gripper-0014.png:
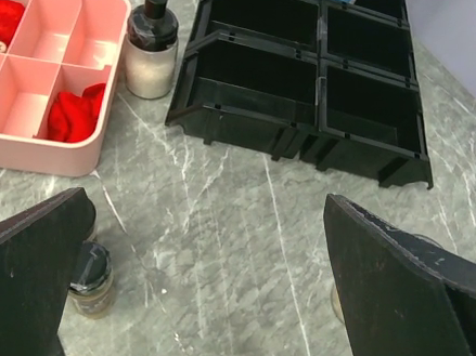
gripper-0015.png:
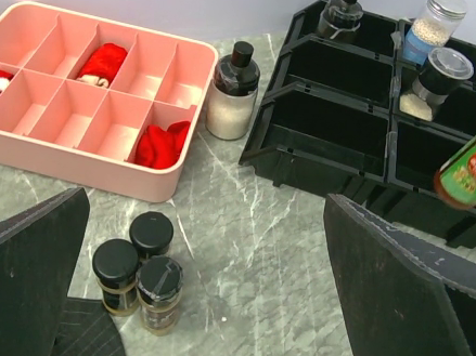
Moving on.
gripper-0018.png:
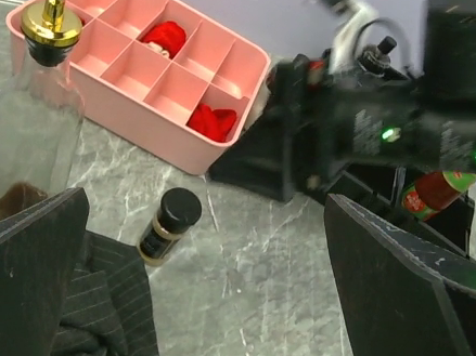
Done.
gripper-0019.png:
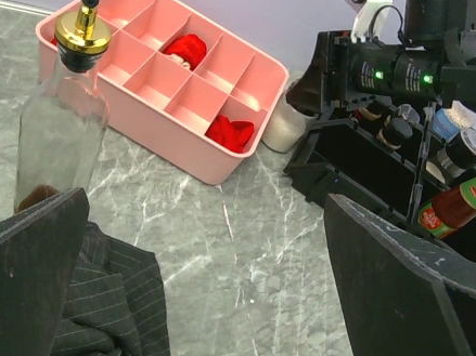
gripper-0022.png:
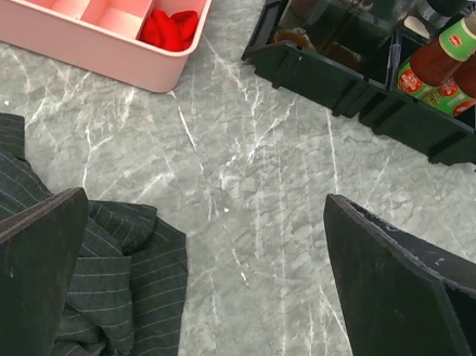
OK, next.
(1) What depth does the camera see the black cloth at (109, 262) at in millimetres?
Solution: 305
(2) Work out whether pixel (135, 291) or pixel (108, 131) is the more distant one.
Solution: pixel (108, 131)
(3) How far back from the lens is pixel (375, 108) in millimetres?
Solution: 542
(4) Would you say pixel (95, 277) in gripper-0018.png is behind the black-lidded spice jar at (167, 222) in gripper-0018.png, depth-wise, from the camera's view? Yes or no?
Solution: No.
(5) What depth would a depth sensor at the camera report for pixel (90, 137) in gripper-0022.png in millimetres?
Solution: 445
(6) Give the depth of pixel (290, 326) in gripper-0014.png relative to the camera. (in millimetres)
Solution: 456
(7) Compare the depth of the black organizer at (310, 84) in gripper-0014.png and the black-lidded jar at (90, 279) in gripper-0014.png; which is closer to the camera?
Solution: black-lidded jar
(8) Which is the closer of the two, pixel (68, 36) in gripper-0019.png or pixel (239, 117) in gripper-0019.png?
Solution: pixel (68, 36) in gripper-0019.png
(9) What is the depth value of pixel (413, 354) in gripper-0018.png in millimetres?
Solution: 84
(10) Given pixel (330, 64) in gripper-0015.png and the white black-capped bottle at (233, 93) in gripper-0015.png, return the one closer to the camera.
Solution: white black-capped bottle at (233, 93) in gripper-0015.png
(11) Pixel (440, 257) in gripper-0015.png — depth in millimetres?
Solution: 91
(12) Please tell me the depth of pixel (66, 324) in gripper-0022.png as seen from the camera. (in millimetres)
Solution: 280
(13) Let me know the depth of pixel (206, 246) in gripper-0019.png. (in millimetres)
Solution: 520
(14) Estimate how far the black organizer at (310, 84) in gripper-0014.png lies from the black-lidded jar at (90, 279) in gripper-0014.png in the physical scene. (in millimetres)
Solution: 376
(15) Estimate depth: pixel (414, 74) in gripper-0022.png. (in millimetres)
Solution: 520
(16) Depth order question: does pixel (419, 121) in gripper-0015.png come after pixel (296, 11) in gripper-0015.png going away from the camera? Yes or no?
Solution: No.
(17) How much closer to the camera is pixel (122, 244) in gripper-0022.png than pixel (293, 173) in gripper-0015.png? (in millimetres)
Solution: 175
